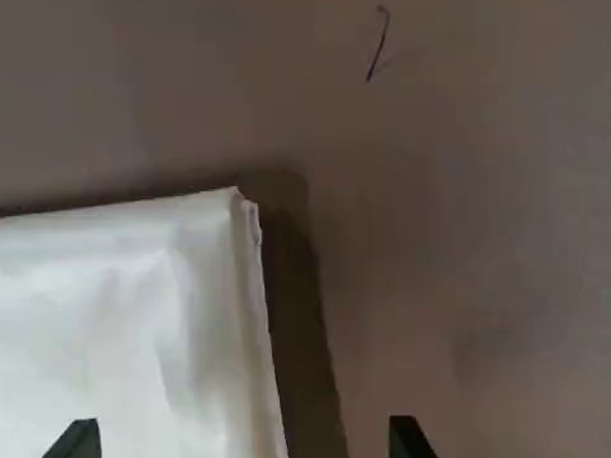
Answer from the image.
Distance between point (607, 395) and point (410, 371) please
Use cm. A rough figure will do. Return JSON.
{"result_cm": 6}
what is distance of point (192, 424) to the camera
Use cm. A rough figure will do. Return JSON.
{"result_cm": 17}
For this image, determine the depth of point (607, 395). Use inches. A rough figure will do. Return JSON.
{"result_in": 6}
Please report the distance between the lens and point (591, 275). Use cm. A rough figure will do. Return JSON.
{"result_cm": 16}
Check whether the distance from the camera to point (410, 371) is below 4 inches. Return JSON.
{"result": false}
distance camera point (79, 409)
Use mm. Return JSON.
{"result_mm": 182}
